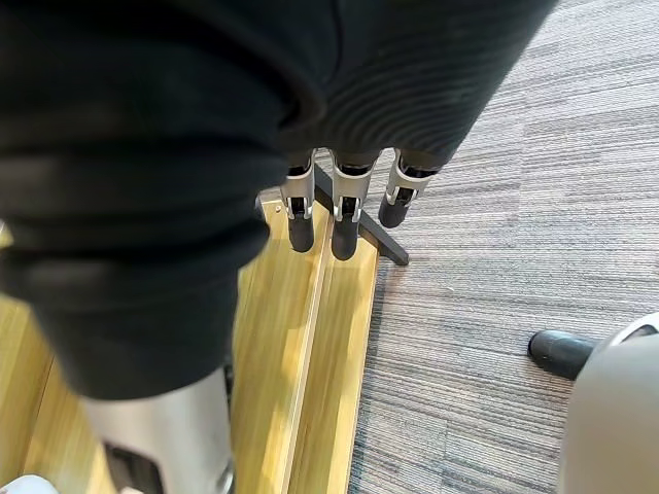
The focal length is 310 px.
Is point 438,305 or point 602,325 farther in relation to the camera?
point 438,305

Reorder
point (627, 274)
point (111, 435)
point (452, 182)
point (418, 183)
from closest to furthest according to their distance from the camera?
point (111, 435), point (418, 183), point (627, 274), point (452, 182)

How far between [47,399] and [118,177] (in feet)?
1.398

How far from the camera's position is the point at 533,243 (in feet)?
1.640

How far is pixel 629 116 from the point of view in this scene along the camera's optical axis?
469mm

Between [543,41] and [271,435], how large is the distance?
79.3 cm

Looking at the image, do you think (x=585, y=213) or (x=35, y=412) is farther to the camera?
(x=585, y=213)

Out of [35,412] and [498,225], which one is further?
[498,225]

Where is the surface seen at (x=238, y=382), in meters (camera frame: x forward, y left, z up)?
(0.382, 0.101, -0.154)

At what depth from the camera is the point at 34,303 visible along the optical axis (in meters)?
0.044

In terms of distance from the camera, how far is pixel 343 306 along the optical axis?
54.0 cm

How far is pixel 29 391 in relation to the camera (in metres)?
0.326

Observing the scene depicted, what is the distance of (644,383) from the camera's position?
0.123m

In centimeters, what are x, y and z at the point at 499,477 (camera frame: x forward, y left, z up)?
(45.6, -26.7, -32.7)

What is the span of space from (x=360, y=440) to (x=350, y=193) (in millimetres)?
577

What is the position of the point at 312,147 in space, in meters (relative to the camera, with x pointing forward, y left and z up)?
(0.078, 0.002, 0.028)

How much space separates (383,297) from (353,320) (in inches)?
4.47

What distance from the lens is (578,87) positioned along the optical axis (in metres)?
0.517

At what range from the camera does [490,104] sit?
59.1 cm

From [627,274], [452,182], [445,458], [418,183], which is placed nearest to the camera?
[418,183]

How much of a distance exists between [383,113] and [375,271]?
0.483m

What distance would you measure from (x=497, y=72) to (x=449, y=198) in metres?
0.576

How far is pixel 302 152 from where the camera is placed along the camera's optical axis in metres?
0.086
